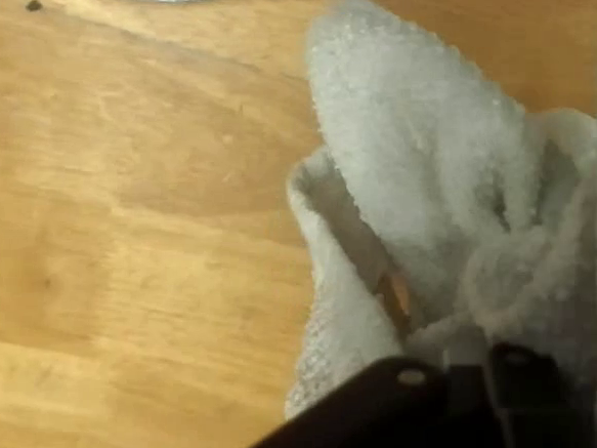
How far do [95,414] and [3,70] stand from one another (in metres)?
0.165

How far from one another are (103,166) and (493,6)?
188 millimetres

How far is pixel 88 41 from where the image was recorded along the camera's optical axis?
0.338 metres

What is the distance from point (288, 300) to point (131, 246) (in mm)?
76

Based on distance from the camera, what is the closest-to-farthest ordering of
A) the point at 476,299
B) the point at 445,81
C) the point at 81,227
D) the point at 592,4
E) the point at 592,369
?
the point at 592,369 → the point at 476,299 → the point at 445,81 → the point at 592,4 → the point at 81,227

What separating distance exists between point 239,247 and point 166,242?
0.108ft

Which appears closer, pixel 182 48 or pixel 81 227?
pixel 182 48

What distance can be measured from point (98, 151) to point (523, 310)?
10.07 inches

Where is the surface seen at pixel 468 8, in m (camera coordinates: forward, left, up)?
(0.327, -0.076, 0.096)

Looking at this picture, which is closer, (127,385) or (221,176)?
(221,176)

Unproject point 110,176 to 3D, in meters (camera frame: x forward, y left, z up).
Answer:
(0.353, 0.083, 0.021)

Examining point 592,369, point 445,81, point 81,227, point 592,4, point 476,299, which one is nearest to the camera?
point 592,369

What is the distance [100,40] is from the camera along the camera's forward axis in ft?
1.108

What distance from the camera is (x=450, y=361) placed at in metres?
0.147

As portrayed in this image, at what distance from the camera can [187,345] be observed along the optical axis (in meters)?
0.373

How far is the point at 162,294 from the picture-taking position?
14.44 inches

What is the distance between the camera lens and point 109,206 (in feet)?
1.170

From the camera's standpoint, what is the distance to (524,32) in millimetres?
329

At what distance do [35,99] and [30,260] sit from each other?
7.3 cm

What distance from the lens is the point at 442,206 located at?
6.97 inches

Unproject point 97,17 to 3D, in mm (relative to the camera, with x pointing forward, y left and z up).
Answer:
(335, 83, 87)

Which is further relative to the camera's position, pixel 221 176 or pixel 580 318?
pixel 221 176

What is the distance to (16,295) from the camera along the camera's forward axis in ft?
1.211
